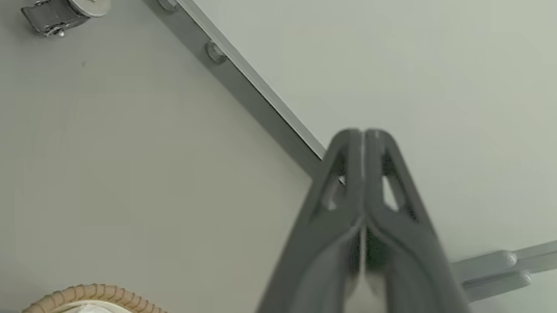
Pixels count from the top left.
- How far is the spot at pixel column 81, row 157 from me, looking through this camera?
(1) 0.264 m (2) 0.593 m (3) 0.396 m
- (2)
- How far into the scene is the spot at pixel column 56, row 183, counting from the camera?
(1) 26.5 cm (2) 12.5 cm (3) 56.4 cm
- (3)
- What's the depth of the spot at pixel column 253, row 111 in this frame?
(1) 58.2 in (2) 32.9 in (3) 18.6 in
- (2)
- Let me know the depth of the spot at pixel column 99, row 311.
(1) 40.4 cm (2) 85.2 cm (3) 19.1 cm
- (1)
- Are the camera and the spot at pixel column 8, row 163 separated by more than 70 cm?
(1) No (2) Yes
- (1)
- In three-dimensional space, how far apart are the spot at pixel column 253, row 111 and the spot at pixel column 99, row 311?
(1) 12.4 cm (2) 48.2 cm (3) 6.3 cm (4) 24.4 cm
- (2)
